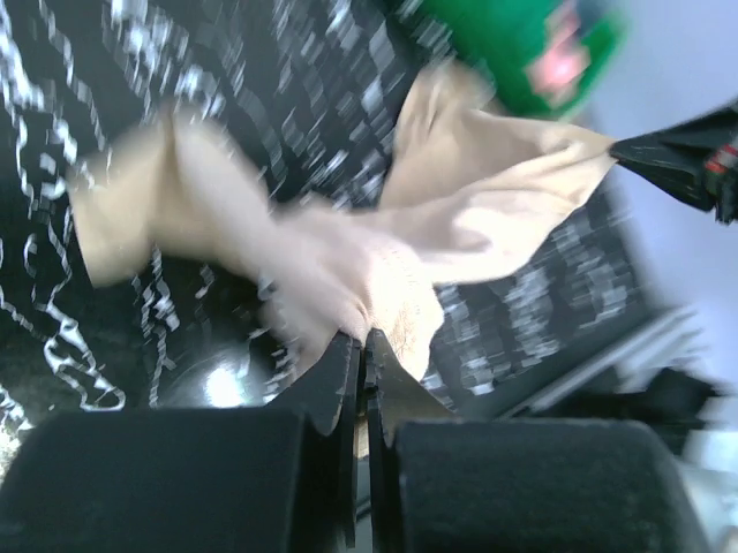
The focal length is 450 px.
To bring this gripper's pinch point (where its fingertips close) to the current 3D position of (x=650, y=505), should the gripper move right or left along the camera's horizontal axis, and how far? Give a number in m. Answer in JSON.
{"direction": "right", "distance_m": 0.021}

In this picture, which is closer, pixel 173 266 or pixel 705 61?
pixel 173 266

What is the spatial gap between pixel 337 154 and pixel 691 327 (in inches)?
25.11

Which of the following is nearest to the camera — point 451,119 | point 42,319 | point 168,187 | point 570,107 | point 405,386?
point 405,386

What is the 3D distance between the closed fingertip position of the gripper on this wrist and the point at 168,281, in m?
0.272

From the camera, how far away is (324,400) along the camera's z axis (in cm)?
8.5

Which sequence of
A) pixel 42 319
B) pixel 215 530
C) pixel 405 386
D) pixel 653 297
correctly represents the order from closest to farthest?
1. pixel 215 530
2. pixel 405 386
3. pixel 42 319
4. pixel 653 297

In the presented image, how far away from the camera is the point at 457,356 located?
1.600 ft

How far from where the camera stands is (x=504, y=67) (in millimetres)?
566

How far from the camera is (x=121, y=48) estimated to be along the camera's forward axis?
15.03 inches

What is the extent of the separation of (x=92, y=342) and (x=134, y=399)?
0.172ft

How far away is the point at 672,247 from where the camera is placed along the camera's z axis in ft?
2.326

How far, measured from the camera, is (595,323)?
60.8 cm

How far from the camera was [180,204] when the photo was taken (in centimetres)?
36.3

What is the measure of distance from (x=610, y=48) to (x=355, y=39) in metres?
0.388

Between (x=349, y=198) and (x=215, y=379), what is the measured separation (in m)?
0.217

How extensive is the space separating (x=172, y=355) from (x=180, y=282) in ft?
0.195

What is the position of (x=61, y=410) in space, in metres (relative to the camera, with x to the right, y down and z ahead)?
(-0.221, 0.093, 0.317)

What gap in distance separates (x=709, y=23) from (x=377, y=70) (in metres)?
0.462

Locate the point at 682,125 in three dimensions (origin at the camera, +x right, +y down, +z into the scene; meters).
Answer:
(0.242, -0.121, 0.345)

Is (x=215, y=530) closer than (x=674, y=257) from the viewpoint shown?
Yes

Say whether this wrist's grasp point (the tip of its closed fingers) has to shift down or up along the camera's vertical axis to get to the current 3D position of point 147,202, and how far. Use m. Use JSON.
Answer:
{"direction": "up", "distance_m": 0.082}

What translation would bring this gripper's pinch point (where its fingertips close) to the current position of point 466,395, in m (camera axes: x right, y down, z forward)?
(0.105, 0.105, 0.335)

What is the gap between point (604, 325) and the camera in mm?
617

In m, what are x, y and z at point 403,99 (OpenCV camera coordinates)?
(0.037, -0.210, 0.519)

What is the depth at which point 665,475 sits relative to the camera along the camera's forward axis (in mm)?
32
